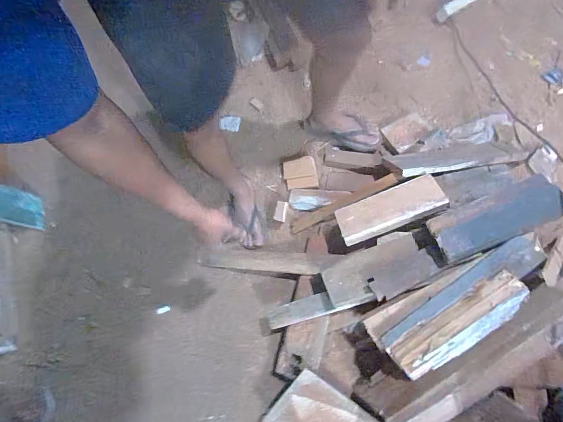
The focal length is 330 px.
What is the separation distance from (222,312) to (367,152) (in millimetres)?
761

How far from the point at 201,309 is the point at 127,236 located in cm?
44.5

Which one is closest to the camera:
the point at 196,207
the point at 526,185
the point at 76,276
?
the point at 196,207

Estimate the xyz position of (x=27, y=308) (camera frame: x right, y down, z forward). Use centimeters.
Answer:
(-96.2, 36.8, 125.9)

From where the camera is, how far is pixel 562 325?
794mm

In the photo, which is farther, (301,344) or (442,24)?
(442,24)

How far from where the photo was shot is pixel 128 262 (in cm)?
131.9

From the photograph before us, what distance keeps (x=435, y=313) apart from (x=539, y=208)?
35.7cm

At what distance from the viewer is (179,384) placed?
1129mm

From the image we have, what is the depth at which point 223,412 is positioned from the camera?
1080mm

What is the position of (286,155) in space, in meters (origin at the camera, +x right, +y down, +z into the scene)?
(0.020, -0.206, 1.238)

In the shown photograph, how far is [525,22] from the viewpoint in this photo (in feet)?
4.210

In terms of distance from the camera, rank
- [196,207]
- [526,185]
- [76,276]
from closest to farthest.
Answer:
[196,207]
[526,185]
[76,276]

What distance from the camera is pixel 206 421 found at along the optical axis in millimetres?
1079

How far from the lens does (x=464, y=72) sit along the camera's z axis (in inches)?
46.62

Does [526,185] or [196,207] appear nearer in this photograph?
[196,207]

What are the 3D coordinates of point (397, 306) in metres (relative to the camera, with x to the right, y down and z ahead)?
(0.303, 0.250, 0.871)

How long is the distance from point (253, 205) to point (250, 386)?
1.997 feet

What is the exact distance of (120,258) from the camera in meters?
1.314

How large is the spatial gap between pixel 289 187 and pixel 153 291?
2.181 ft

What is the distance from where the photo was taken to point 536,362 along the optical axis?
0.835 meters

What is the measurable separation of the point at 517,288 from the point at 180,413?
3.425ft

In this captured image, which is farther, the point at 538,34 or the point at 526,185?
the point at 538,34
